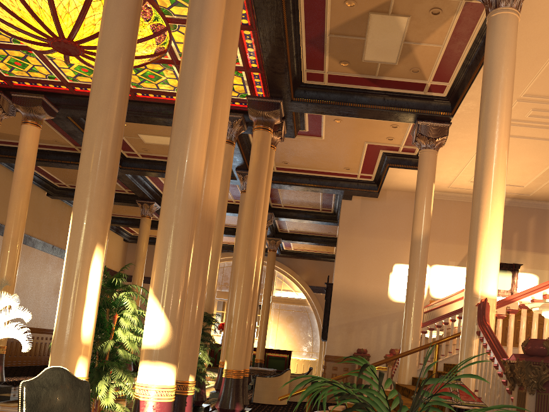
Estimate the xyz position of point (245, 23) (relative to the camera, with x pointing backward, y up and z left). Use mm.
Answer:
(-8975, 2702, 441)

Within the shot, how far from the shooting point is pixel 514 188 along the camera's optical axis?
14.8 m

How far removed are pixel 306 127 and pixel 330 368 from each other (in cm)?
682

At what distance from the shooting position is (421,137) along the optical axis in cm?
1062

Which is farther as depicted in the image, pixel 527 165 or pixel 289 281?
pixel 289 281

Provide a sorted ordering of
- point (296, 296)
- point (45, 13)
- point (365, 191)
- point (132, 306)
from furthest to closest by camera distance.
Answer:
1. point (296, 296)
2. point (365, 191)
3. point (45, 13)
4. point (132, 306)

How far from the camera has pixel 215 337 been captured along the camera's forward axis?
2650 centimetres

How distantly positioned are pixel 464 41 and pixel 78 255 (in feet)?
21.1

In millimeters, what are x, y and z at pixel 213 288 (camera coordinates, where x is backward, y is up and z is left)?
(-10762, -1613, 1168)

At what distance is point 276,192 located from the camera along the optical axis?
17.5 meters

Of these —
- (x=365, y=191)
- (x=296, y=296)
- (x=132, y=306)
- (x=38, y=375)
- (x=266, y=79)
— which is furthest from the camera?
(x=296, y=296)

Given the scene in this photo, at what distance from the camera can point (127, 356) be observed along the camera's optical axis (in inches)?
225

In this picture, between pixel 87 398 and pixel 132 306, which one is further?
pixel 132 306

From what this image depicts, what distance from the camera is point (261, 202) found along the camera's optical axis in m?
10.3

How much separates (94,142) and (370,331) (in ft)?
37.5

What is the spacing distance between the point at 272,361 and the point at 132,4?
63.3ft

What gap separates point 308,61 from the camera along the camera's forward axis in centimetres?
981

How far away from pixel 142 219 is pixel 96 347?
13.6 meters

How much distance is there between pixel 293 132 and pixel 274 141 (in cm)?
70

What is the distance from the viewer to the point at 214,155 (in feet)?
20.7

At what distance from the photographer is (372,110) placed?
10517 mm

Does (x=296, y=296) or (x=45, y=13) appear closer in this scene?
(x=45, y=13)

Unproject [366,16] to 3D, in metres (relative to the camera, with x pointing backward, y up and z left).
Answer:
(-8.39, 2.68, -1.31)
